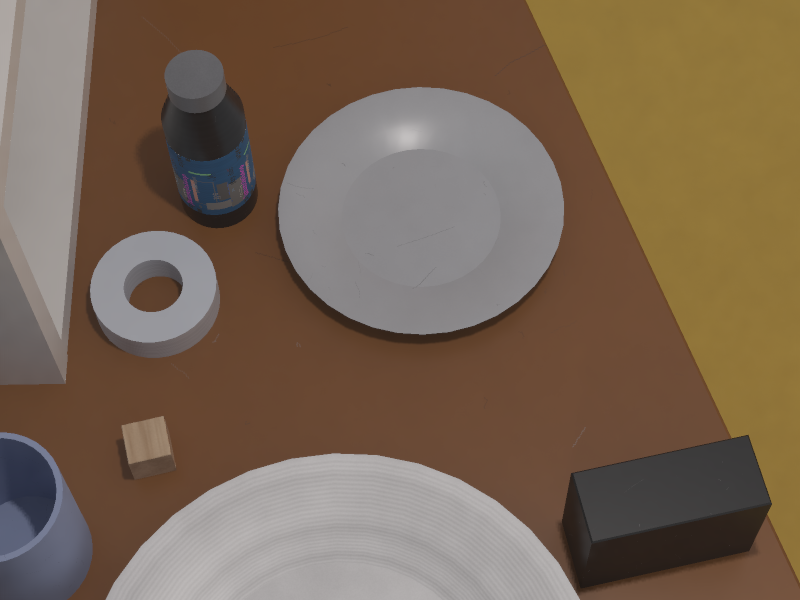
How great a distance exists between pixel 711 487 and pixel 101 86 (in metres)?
0.433

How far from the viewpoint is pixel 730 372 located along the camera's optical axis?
68.14 inches

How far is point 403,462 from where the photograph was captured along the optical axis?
892mm

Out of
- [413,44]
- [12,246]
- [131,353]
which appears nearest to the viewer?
[12,246]

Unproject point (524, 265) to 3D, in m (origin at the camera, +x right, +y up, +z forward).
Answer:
(0.068, 0.019, 0.948)

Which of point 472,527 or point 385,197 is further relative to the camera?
point 385,197

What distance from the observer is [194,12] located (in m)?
1.046

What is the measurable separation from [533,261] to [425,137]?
4.05 inches

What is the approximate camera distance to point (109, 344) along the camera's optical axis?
0.945m

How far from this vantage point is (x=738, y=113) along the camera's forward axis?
1.871 m

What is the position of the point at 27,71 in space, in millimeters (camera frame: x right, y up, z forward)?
(-215, 132, 1008)

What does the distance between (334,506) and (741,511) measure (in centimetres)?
20.5

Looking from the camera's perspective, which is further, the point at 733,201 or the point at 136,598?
the point at 733,201

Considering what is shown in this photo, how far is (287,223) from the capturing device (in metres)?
0.960

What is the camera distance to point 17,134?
988 mm

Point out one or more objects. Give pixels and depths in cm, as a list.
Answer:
- plate (421, 210): 97.5 cm
- box (664, 511): 82.3 cm

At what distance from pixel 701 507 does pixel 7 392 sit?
0.372 meters

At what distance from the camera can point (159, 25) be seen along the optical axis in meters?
1.042
